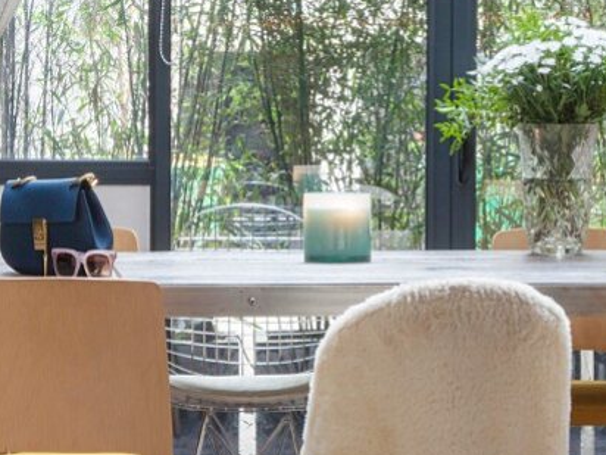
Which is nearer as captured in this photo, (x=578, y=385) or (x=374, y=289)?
(x=374, y=289)

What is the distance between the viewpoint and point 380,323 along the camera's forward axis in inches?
113

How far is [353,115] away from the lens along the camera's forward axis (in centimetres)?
516

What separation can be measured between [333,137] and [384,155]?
6.7 inches

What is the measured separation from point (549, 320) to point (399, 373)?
283 mm

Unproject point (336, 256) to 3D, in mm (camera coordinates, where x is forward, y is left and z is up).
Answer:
(3711, -75, -66)

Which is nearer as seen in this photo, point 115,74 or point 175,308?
point 175,308

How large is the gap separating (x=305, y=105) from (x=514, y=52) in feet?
4.94

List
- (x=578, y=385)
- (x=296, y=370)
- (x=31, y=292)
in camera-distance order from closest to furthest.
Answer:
(x=31, y=292)
(x=578, y=385)
(x=296, y=370)

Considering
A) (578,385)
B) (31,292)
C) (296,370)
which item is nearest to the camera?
(31,292)

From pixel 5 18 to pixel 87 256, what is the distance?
1.79 m

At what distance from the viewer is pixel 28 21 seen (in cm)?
517

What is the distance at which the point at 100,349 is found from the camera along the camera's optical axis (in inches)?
113

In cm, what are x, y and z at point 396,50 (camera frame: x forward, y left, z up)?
(515, -29, 55)

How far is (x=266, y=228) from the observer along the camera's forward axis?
513cm

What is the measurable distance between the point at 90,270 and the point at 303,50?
187 centimetres

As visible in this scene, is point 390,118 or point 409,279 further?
point 390,118

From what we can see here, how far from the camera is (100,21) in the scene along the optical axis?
5.17 meters

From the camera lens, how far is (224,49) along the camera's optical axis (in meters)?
5.14

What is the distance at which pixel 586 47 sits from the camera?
3.67m

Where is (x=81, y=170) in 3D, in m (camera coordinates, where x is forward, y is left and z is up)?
(5.19, 0.69, 0.18)

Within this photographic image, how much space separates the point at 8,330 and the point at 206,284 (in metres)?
0.49

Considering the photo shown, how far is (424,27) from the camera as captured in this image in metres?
5.16
